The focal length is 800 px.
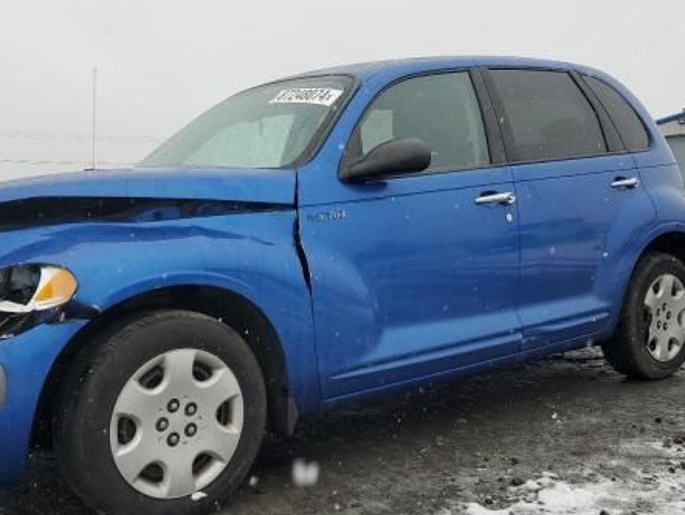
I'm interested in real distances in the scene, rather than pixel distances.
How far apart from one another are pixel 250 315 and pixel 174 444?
54 centimetres

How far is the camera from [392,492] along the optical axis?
3009mm

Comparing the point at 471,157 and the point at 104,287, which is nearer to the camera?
the point at 104,287

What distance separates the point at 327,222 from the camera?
3.13 metres

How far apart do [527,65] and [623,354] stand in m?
1.64

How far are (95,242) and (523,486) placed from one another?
1782mm

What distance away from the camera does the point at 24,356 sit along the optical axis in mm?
2418

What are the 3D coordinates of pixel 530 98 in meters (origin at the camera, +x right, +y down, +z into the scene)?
(0.95, -0.80, 4.11)

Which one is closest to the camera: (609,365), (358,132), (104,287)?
(104,287)

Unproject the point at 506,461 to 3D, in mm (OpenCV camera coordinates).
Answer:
(669, 836, 3334)

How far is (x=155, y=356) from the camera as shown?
2.62m

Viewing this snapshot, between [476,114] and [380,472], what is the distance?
172 cm

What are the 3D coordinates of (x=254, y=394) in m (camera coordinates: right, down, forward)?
(-0.31, 0.49, 2.85)

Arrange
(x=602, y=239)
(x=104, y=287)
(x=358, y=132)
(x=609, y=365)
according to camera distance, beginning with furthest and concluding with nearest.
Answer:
(x=609, y=365) → (x=602, y=239) → (x=358, y=132) → (x=104, y=287)

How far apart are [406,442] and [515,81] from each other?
186 centimetres

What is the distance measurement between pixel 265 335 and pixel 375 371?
512mm

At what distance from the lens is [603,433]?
12.1 feet

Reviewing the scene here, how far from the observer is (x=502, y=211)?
12.1ft

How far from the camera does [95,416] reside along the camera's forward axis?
98.6 inches

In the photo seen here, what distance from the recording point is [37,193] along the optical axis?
261cm

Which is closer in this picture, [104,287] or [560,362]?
[104,287]

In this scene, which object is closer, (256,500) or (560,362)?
(256,500)

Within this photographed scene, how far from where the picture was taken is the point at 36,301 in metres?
2.45
